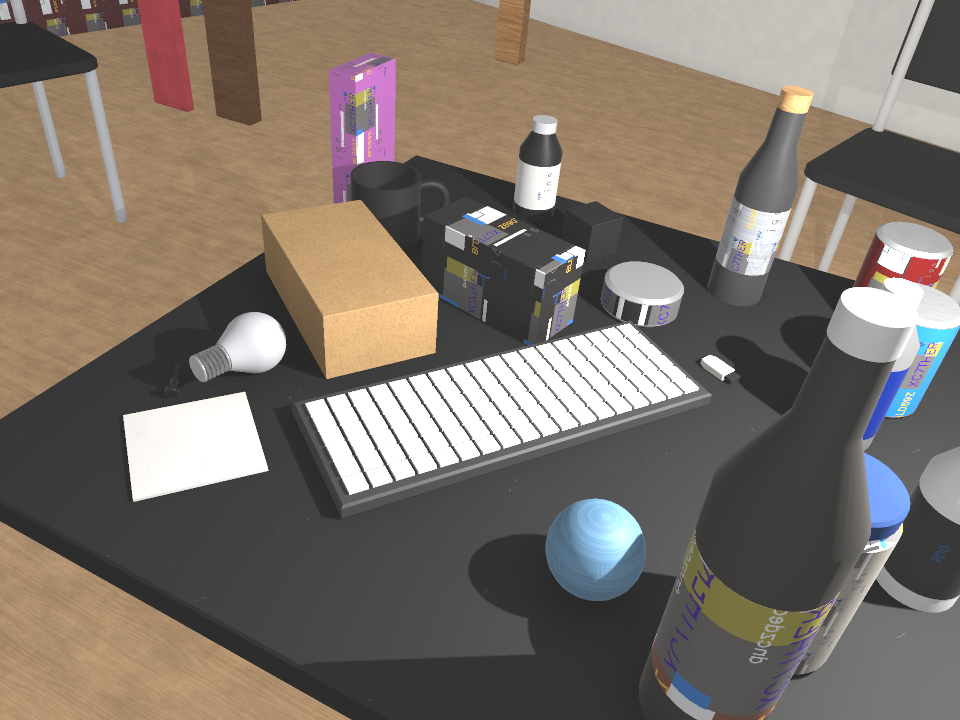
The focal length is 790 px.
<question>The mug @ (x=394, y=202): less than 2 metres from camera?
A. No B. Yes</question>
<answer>B. Yes</answer>
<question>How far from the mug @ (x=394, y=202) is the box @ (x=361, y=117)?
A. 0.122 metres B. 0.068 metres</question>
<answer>A. 0.122 metres</answer>
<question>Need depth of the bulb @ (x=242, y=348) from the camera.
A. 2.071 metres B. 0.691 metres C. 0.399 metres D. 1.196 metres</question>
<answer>B. 0.691 metres</answer>
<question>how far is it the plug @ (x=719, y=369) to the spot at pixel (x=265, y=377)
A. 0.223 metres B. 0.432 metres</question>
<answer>B. 0.432 metres</answer>
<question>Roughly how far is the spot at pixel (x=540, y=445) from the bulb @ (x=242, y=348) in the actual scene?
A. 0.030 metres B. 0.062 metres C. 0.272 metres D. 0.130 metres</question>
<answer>C. 0.272 metres</answer>
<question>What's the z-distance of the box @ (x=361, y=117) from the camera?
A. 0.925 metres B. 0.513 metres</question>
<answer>A. 0.925 metres</answer>
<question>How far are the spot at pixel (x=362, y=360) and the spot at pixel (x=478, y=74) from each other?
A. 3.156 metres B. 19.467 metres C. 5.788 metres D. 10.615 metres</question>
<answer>A. 3.156 metres</answer>
